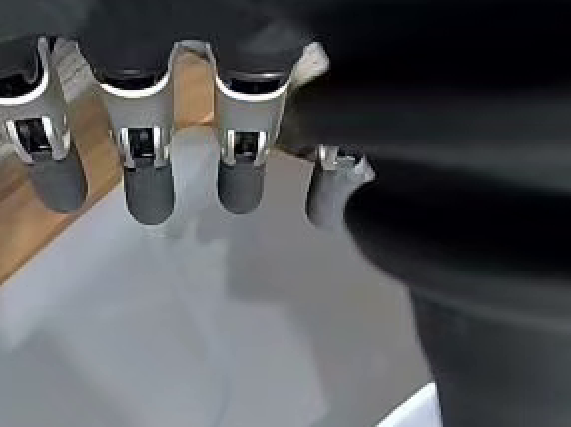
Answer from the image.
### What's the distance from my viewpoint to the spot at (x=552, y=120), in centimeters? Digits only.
5.5

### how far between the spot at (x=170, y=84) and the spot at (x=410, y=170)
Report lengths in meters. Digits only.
0.077

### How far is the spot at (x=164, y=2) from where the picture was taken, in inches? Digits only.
3.3

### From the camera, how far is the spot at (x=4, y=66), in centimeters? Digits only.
9.9

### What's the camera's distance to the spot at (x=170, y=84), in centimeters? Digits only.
13.1

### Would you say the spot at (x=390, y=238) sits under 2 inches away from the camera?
No

